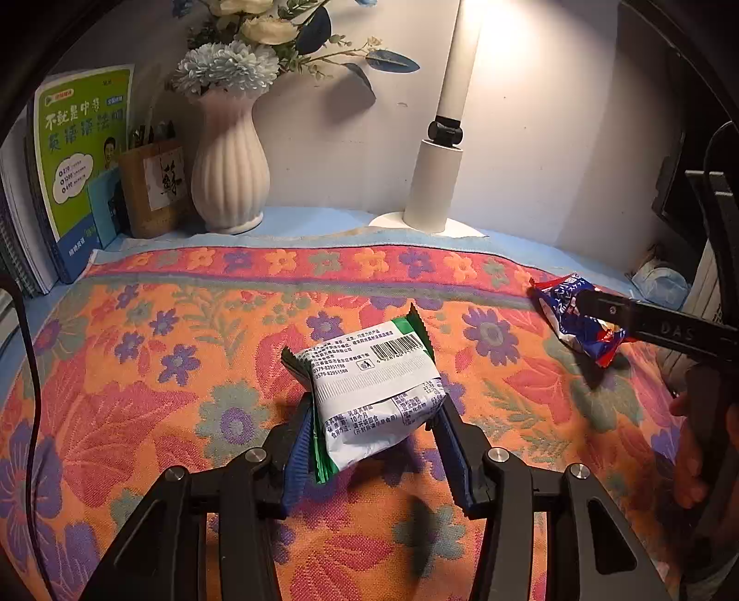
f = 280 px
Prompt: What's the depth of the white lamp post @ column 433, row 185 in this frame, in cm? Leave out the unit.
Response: 26.5

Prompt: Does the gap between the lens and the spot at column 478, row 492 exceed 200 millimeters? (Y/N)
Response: N

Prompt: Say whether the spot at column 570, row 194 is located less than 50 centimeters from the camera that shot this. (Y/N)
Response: Y

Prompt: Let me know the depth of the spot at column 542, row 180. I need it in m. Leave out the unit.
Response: 0.321

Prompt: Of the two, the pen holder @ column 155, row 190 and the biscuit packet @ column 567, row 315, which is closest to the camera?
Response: biscuit packet

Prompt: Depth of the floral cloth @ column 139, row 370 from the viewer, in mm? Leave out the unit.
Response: 134

